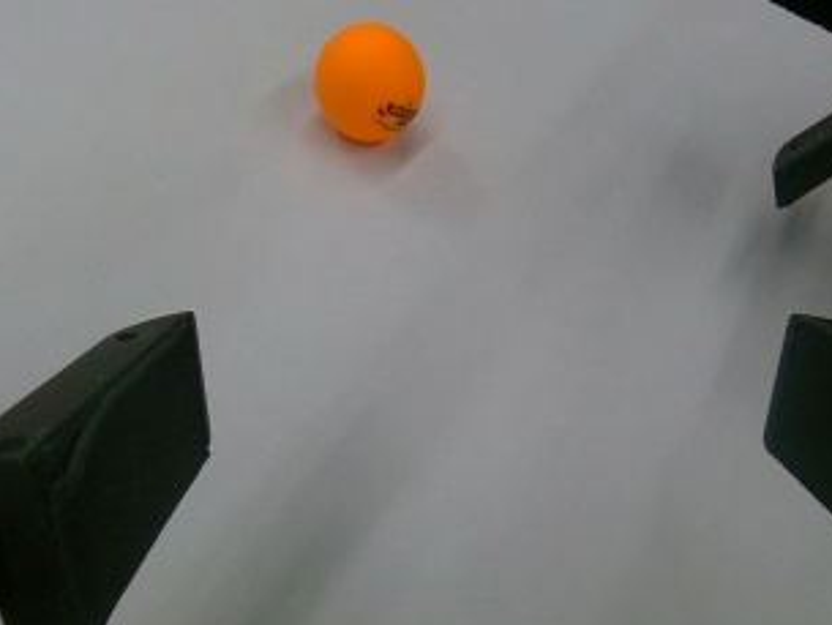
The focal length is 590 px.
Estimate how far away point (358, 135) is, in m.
0.210
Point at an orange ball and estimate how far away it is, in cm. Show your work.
Pixel: (369, 69)
Edge pixels: (329, 41), (410, 122)
Apparent span = sqrt((410 - 329)**2 + (122 - 41)**2) = 115 px
Actual span ~ 3.8 cm
Distance = focal length * actual span / apparent span = 590 * 3.8 / 115 = 19.5 cm
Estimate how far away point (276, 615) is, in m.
0.141
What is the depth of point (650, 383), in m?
0.200
